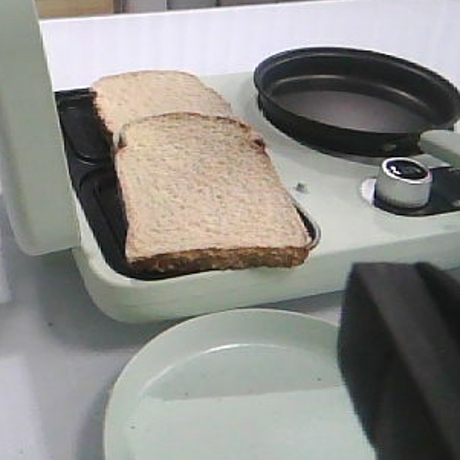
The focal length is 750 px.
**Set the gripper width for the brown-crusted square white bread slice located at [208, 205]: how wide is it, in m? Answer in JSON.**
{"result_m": 0.101}

